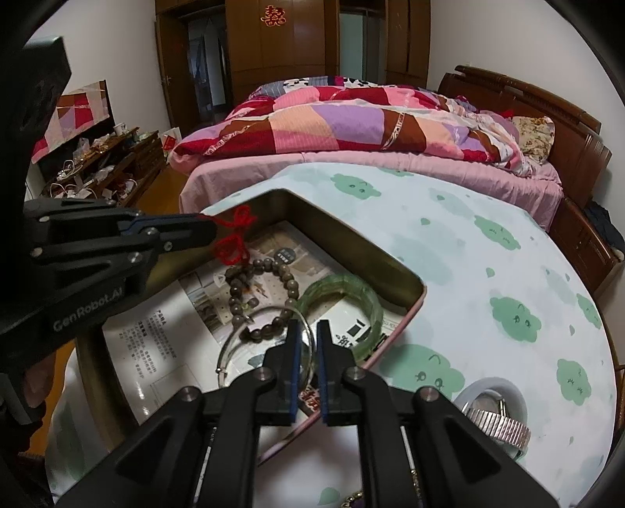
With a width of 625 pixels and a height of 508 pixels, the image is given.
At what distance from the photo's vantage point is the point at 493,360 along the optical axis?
0.132 meters

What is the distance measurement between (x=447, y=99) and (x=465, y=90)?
936mm

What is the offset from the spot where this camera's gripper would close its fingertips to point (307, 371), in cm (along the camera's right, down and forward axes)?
(0.0, 2.8, 0.9)

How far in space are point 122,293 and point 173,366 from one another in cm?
8.7

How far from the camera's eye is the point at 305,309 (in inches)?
6.48

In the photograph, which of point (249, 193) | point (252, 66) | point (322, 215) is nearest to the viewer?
point (322, 215)

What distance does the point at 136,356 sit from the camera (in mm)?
131

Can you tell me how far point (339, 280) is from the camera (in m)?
0.172

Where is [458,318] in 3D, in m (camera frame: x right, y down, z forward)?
(0.123, 0.041, 0.161)

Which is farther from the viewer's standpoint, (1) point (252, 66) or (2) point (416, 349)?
(1) point (252, 66)

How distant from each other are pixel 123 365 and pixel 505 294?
327 millimetres

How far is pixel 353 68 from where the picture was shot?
2730 millimetres

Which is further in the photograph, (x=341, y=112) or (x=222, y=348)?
(x=341, y=112)

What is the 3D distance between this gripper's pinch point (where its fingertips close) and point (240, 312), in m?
0.061

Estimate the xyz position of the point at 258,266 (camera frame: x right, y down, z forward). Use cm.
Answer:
(-3.8, 0.0, 19.5)

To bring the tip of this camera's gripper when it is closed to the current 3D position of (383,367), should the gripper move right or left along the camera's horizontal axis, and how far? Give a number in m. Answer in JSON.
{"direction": "right", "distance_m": 0.050}

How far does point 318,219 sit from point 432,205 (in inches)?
6.44

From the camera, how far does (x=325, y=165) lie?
0.316 m

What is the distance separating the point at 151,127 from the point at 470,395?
10.461 feet

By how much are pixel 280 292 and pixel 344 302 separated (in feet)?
0.158

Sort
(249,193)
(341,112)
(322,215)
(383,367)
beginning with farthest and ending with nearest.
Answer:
(341,112)
(249,193)
(322,215)
(383,367)

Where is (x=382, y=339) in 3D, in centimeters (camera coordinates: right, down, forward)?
(4.9, 4.6, 14.2)

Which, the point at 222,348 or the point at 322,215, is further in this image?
the point at 322,215

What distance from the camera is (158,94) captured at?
198.8 cm

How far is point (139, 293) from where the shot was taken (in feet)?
0.265

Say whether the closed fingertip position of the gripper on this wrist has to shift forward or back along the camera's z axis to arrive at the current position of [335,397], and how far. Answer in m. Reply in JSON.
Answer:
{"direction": "back", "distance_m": 0.062}

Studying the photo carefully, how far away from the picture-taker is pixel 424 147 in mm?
736
